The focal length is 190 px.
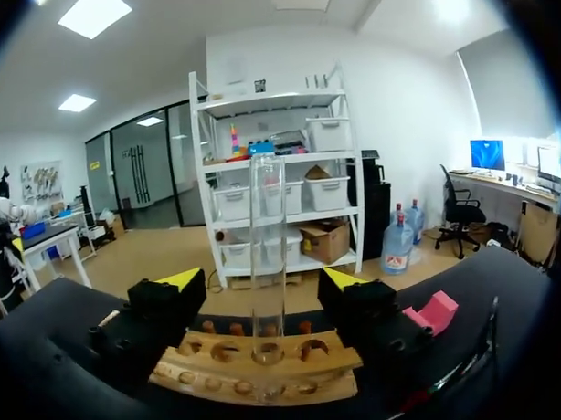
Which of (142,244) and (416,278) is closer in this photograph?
(416,278)

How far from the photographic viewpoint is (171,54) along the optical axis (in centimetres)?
176.7

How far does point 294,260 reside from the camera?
1.46 m

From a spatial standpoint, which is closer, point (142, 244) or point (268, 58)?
point (268, 58)

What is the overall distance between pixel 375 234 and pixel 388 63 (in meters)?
1.91

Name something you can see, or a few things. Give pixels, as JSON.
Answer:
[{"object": "clear glass test tube", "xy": [266, 263]}]

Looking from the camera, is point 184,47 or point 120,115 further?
point 120,115

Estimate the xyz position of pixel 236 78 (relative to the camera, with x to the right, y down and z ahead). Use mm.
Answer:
(-405, -1260, 1496)

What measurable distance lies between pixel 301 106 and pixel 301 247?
1249 mm

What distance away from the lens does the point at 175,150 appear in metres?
2.89

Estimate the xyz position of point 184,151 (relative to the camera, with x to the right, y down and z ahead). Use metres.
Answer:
(-1.638, -1.002, 2.899)

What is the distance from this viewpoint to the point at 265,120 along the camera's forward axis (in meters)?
1.66

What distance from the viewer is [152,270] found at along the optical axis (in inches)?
69.24

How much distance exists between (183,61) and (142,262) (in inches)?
115.89

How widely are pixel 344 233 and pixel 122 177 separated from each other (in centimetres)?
406.1

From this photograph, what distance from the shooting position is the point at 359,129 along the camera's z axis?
169.1 cm

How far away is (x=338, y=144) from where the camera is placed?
4.038ft

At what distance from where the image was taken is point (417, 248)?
162.3cm
